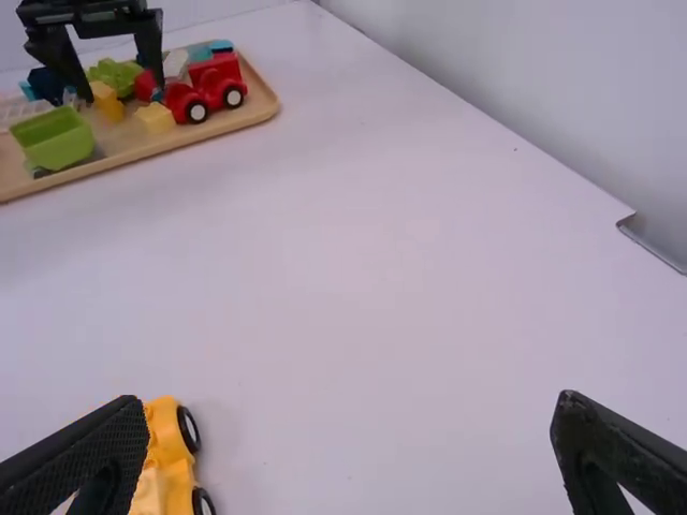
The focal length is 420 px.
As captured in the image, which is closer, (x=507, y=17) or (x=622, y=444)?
(x=622, y=444)

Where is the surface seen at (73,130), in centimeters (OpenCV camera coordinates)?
(-27.9, -13.6, 42.9)

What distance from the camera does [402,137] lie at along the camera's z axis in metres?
0.451

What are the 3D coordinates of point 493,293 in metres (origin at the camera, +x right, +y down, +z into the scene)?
(0.108, 0.022, 0.305)

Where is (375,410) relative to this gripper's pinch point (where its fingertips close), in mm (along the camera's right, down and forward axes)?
(18, 54, 158)

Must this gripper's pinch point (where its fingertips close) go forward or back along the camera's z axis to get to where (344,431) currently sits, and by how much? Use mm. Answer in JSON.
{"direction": "forward", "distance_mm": 151}

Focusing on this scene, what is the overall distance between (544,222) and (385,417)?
21.5cm

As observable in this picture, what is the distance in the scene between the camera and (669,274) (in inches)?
12.04

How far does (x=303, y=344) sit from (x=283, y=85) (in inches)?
15.75

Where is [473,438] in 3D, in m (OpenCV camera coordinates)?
(0.073, 0.100, 0.238)

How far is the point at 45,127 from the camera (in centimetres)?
44.6

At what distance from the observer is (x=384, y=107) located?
1.626ft

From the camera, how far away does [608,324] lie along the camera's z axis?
0.921 feet

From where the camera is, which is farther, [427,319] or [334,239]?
[334,239]

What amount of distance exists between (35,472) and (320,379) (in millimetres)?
213

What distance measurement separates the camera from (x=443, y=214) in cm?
36.5

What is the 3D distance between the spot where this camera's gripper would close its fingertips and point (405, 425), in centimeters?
16.6

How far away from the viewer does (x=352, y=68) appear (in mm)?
576

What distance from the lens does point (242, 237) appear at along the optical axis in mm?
363

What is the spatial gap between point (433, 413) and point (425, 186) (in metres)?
0.217

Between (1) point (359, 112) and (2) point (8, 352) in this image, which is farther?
(1) point (359, 112)

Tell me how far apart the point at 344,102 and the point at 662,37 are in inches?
12.32

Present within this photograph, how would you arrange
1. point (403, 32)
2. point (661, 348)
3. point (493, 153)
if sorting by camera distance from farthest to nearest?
point (403, 32), point (493, 153), point (661, 348)

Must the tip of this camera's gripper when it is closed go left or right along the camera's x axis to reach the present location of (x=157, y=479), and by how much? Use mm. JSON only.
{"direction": "left", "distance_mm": 90}

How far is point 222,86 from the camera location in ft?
1.625

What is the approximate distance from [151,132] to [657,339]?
1.703 ft

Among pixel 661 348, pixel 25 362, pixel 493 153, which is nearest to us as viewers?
pixel 661 348
